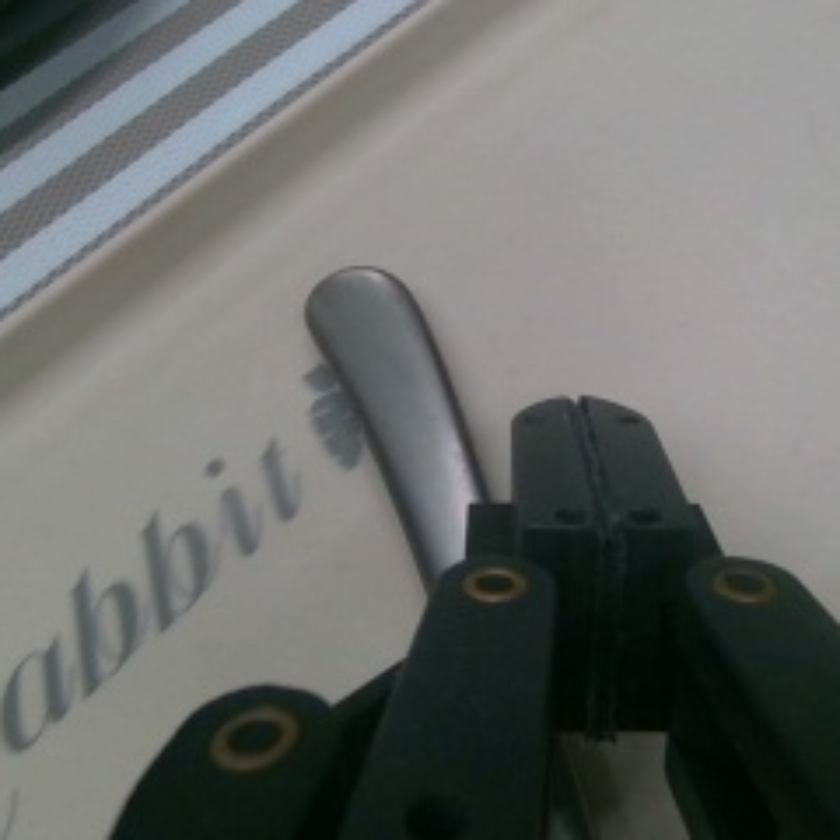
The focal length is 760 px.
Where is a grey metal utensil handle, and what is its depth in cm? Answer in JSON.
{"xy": [393, 397], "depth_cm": 12.1}
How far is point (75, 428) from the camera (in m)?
0.130
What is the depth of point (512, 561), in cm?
7.3
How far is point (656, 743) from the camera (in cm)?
8.5
